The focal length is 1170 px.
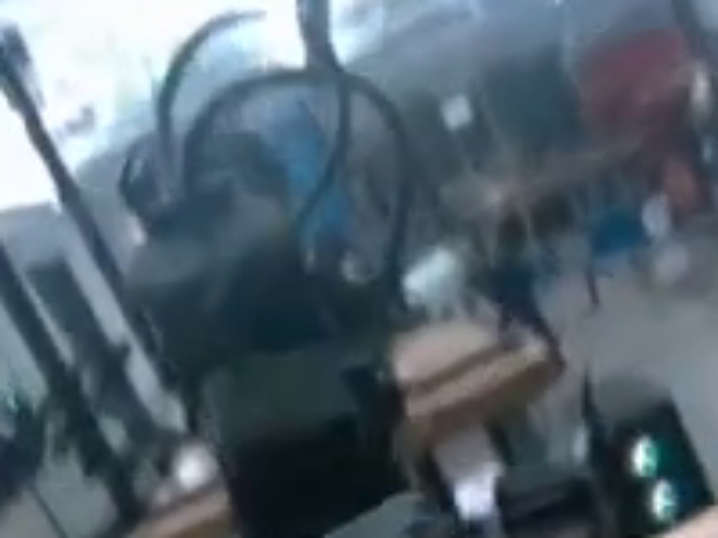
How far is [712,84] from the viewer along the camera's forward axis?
4.59 metres

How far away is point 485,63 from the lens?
4.71 metres

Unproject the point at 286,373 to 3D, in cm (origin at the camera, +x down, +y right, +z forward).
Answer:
(3.8, -2.4, 44.4)

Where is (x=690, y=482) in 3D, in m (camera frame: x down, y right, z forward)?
(0.520, 0.806, 2.772)

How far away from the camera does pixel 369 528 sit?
98 mm

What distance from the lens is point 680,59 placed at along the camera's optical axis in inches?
180.98

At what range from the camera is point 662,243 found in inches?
185.63

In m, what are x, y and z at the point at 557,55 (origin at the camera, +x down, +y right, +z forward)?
(-0.842, 0.785, 4.668)

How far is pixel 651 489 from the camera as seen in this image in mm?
2733

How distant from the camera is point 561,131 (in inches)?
185.28

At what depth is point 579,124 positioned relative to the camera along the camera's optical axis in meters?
4.70

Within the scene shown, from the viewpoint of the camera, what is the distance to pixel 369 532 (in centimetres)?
9.8
